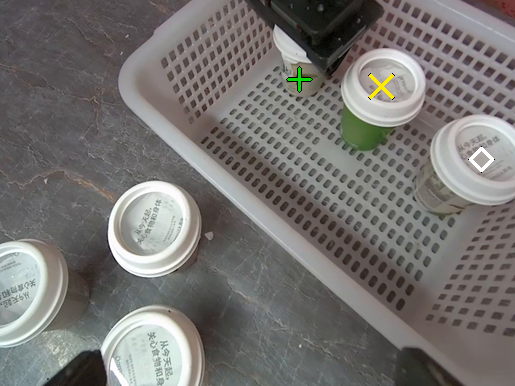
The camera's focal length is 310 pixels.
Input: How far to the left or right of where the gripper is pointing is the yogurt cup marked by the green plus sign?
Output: It's 2.2 inches to the right.
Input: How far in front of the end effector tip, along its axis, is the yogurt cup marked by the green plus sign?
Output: Something like 11.4 inches.
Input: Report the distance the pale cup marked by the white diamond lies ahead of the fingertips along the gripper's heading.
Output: That'd be 7.1 inches.
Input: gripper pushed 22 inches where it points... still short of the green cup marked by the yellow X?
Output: Nope.
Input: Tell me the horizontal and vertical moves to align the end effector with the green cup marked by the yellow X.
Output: 4.8 inches to the right and 1.6 inches up.
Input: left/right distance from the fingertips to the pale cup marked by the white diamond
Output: Maybe 7.6 inches to the right.
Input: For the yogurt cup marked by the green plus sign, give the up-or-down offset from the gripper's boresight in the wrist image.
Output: Jog 1.5 inches up.
